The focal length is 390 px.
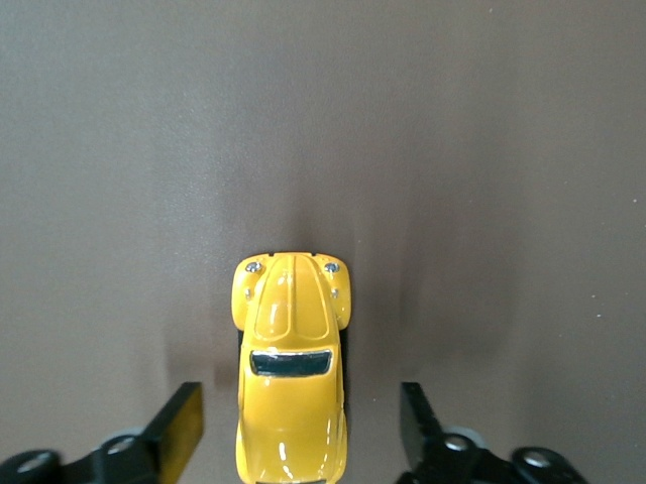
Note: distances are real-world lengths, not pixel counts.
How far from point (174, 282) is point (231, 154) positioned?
2.36 inches

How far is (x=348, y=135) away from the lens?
0.17 metres

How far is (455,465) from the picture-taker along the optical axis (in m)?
0.10

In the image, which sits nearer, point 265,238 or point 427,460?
point 427,460

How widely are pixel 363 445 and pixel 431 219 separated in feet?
0.35

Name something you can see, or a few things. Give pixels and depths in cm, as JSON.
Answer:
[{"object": "car", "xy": [293, 374], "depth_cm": 14.2}]

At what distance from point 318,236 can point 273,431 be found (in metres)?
0.08

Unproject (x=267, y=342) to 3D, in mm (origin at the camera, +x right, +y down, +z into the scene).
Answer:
(-21, 35, 145)

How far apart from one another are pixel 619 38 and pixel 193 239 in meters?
0.21

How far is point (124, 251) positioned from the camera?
0.540 ft

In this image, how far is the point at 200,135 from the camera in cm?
16.3

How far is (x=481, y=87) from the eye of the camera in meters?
0.17

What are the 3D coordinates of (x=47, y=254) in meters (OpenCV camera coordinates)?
(-0.117, 0.003, 0.162)

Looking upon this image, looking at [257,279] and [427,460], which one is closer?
[427,460]

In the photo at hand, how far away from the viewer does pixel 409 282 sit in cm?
17.5

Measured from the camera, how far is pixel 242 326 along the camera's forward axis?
0.16 metres

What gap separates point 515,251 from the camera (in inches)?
6.94

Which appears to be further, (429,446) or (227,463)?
(227,463)
